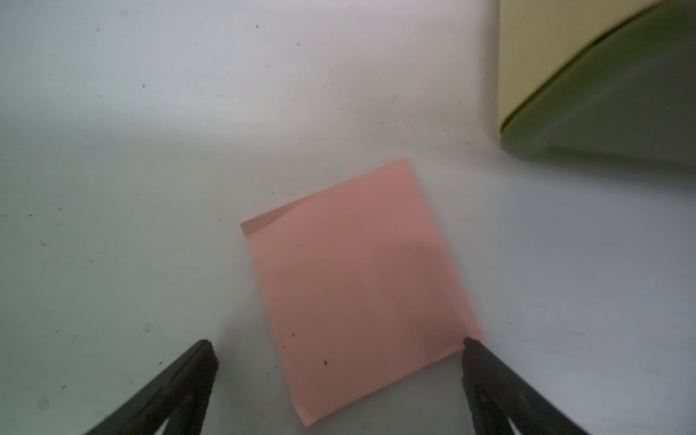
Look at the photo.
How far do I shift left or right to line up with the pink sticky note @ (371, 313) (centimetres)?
1.1 cm right.
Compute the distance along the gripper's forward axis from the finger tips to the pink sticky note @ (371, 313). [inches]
0.4 in.
